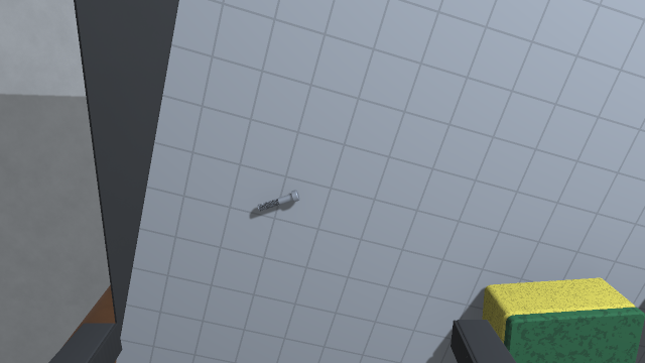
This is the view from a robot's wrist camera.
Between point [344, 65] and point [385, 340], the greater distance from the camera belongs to point [385, 340].
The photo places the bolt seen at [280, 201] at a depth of 23.9 centimeters.
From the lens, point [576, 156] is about 24.3 centimeters away.
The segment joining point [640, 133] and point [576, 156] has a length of 3.5 centimeters.
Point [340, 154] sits 23.7 centimeters from the camera.
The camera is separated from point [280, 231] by 25.0 centimeters.
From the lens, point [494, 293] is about 25.6 centimeters away.
